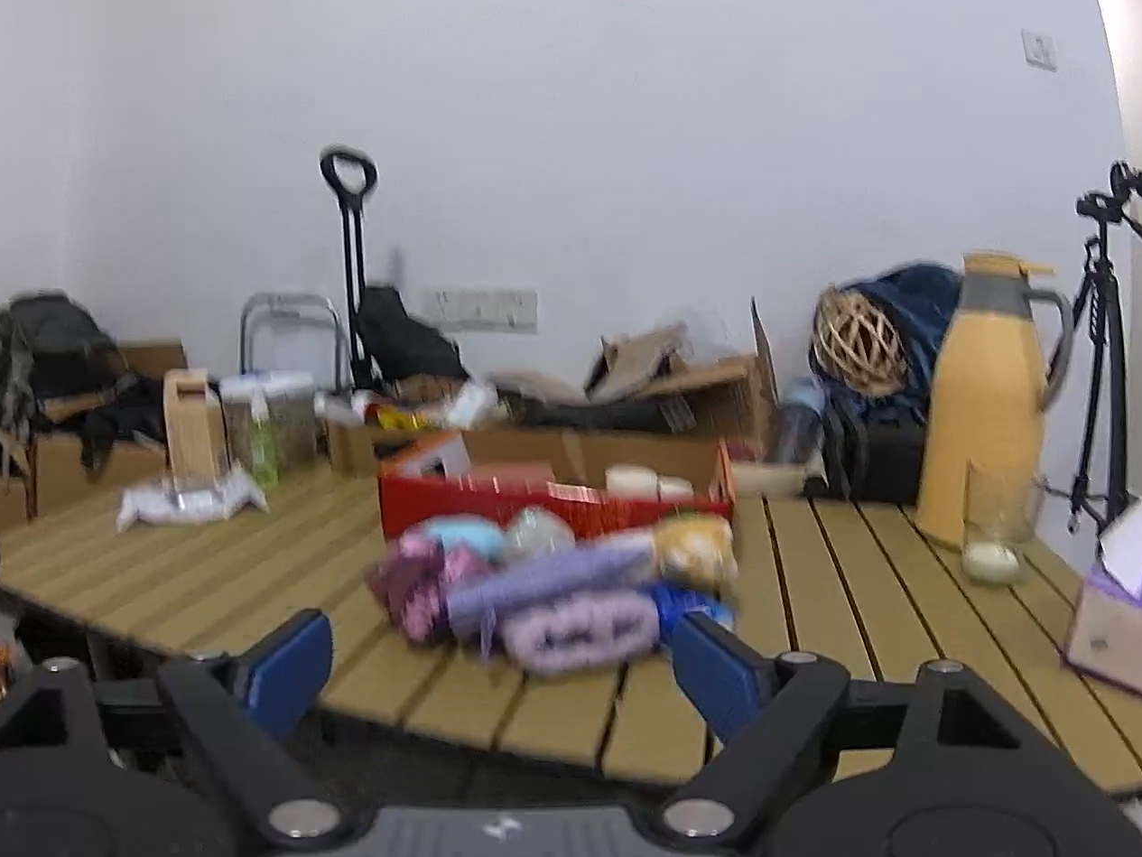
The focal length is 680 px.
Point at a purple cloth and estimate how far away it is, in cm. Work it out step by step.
Pixel: (590, 628)
Edges: (504, 643), (658, 619)
Size in pixels = √((658 - 504)² + (643 - 619)²) = 156 px
Actual size ≈ 10.1 cm
Distance from the camera = focal length × actual size / size in pixels = 680 × 10.1 / 156 = 44.0 cm
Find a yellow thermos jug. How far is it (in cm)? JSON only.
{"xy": [991, 395], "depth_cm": 53.8}
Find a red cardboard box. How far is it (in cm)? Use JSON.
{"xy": [424, 481], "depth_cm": 61.2}
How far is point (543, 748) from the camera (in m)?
0.343
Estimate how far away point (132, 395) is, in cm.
120.0
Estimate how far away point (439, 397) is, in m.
1.134
